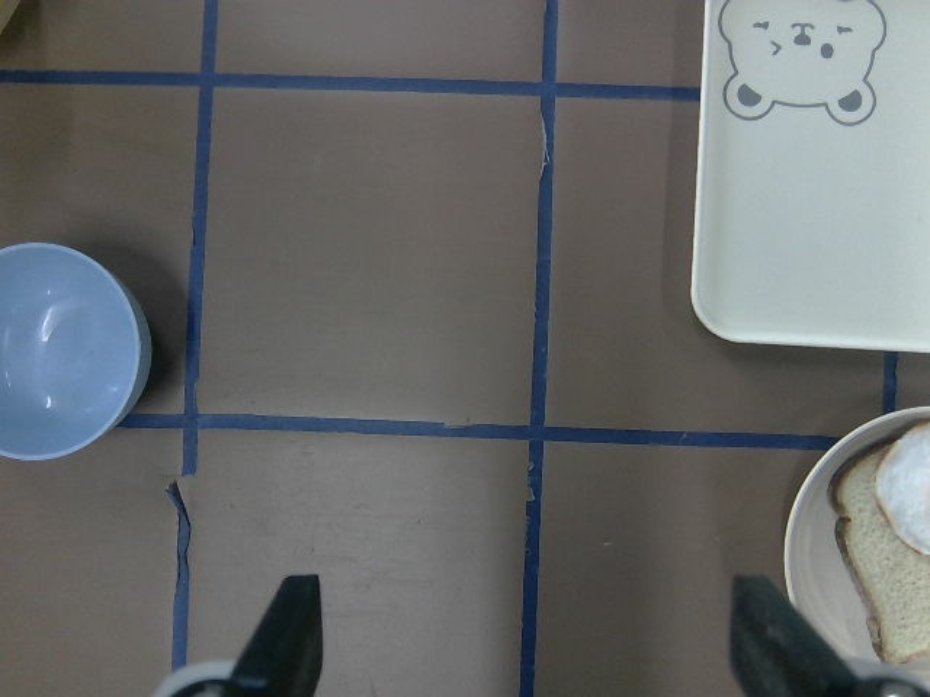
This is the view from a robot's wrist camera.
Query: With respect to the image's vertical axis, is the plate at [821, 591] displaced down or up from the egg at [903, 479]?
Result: Down
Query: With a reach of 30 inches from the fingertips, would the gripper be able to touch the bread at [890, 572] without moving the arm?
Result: Yes
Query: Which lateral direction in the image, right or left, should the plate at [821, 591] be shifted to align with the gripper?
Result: Left
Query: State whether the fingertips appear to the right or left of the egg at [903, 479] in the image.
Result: Left
